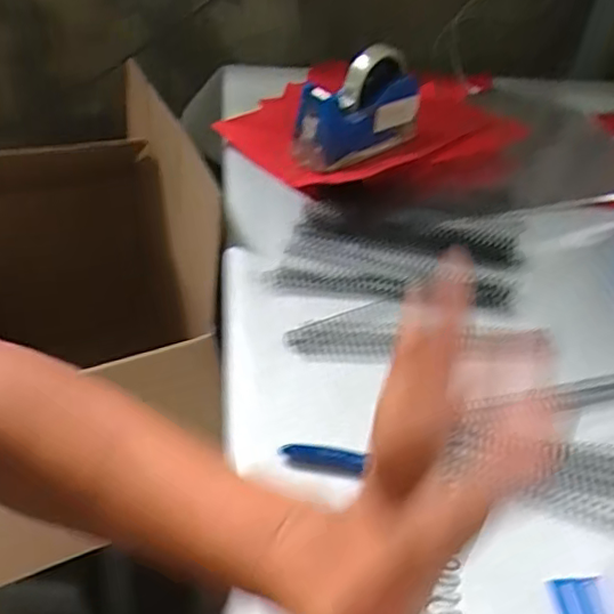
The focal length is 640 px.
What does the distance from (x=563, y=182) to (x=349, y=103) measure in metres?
0.416

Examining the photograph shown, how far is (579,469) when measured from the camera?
442 millimetres

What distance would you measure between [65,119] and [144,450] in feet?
3.030

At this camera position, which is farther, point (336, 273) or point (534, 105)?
point (534, 105)

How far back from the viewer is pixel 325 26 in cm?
99.3

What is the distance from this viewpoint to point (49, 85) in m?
0.999

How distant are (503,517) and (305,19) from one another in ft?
2.662

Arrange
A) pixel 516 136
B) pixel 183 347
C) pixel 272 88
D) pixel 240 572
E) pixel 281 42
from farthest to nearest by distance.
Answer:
1. pixel 281 42
2. pixel 272 88
3. pixel 516 136
4. pixel 183 347
5. pixel 240 572

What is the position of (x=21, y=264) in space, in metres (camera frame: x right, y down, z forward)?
(-0.484, -0.073, 1.079)

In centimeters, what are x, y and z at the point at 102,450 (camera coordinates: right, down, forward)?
(-8.9, 6.2, 27.7)

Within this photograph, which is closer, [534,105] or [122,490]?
[122,490]

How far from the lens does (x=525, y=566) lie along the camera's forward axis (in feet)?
1.267

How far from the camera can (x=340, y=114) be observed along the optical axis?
27.60 inches

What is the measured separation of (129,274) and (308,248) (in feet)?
2.049

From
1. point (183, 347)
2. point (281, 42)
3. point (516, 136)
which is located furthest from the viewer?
point (281, 42)

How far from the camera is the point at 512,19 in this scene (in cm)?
98.4

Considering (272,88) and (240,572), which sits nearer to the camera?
(240,572)

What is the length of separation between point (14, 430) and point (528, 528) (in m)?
0.310

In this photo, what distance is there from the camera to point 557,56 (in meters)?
1.027

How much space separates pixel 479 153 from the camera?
73.2cm

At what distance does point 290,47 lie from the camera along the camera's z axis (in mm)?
1015

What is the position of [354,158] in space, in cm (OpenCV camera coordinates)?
(5.4, -17.1, 73.1)

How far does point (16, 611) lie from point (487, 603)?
3.275 feet
